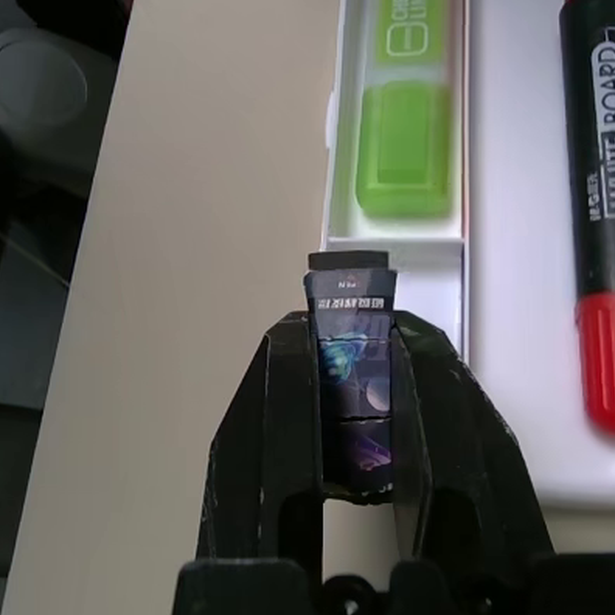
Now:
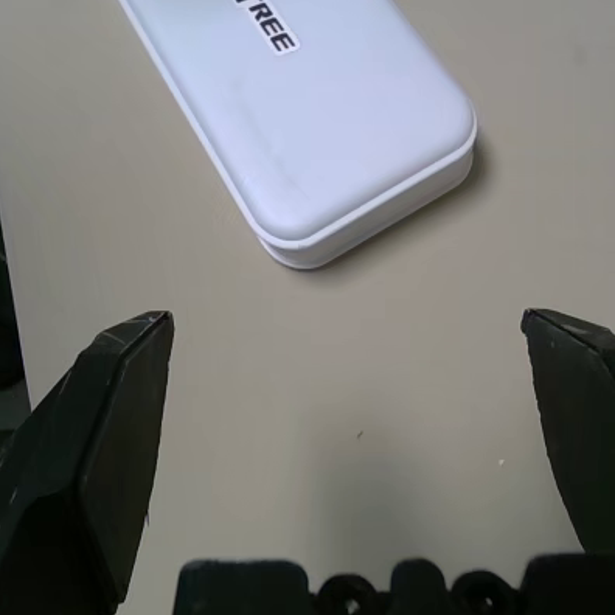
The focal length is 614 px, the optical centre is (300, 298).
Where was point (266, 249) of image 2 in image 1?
hidden
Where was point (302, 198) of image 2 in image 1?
hidden
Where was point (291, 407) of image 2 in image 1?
out of view
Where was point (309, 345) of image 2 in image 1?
out of view
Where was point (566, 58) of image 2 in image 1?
out of view
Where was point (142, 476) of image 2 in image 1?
on the gripper
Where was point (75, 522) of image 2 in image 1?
on the gripper
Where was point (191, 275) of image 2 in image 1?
hidden
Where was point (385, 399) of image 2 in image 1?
out of view
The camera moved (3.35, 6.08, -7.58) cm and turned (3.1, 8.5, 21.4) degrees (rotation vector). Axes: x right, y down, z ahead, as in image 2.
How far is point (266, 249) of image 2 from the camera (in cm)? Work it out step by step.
Same point in image 1: hidden, so can't triangulate
Depth ≈ 22.2 cm
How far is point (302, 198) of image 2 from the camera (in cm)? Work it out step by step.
Same point in image 1: hidden, so can't triangulate
Depth ≈ 20.8 cm
